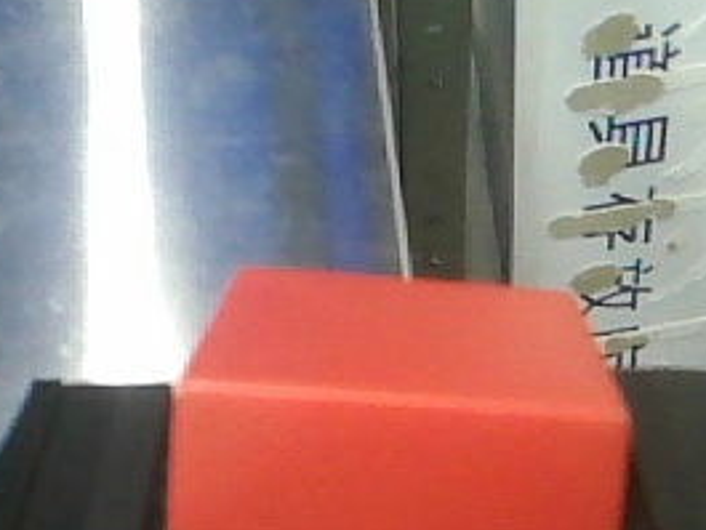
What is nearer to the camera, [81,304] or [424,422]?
[424,422]

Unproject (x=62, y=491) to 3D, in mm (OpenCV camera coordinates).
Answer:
(-21, 16, 100)

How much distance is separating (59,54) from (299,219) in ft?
0.372

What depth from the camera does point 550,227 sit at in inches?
43.07

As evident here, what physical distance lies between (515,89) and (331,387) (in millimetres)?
899

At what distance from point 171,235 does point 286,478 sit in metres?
0.298

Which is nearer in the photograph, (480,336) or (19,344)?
(480,336)

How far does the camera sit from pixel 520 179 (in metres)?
1.042

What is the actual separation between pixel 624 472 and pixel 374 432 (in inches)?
0.73

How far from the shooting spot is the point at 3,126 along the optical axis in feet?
1.386

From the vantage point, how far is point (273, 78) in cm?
42.8

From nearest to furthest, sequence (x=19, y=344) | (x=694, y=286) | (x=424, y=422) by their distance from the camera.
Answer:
1. (x=424, y=422)
2. (x=19, y=344)
3. (x=694, y=286)

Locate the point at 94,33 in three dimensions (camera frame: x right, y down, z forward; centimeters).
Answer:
(-8.8, -7.9, 44.8)

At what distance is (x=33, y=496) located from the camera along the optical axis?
9.9 cm

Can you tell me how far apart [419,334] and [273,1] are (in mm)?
359

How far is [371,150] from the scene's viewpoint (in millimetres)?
406

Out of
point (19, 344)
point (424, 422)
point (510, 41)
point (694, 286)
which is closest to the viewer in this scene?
point (424, 422)

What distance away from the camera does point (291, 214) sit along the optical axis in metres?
0.392

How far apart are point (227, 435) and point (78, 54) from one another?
365mm

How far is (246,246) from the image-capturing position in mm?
386

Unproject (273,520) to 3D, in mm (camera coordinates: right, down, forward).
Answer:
(-6, 18, 98)

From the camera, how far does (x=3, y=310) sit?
377 millimetres

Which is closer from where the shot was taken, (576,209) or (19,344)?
(19,344)
